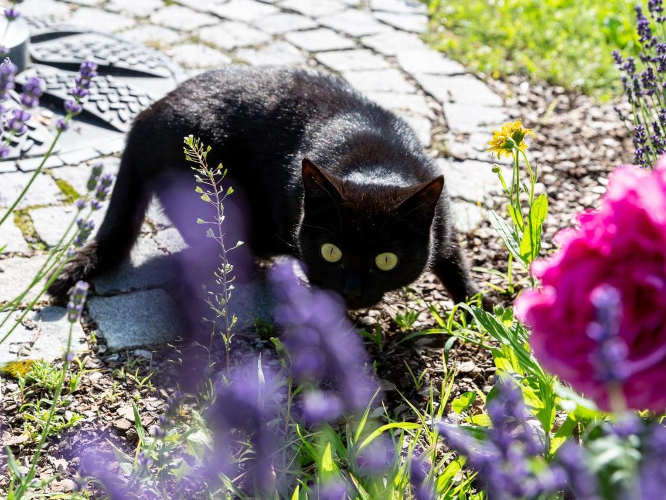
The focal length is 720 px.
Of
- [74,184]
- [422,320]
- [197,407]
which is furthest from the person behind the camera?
[74,184]

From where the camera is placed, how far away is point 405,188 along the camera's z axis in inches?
102

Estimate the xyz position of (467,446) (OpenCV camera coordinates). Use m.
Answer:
(0.25, 0.37, 1.36)

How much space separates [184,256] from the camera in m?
3.29

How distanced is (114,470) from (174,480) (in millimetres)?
228

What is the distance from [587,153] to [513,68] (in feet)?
3.63

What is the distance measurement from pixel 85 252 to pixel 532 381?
76.9 inches

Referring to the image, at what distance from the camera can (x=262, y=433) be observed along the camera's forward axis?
1801 mm

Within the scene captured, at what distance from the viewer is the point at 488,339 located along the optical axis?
8.76 ft

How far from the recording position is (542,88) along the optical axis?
476 cm

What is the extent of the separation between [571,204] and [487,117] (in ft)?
2.99

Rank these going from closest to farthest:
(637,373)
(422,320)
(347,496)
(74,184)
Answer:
1. (637,373)
2. (347,496)
3. (422,320)
4. (74,184)

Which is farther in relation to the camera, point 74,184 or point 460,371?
point 74,184

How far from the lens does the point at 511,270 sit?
3012 millimetres

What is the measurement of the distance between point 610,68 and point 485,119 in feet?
3.72

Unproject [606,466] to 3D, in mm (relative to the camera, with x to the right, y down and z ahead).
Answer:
(374, 296, 985)

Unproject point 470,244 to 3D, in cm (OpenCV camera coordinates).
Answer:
(66, -3, 344)

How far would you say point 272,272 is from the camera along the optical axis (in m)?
3.28

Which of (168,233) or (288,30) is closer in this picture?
(168,233)

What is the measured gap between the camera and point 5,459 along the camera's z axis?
7.13 ft

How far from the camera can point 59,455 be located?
2206 millimetres

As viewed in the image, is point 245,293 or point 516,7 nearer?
point 245,293

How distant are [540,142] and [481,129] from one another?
0.35m
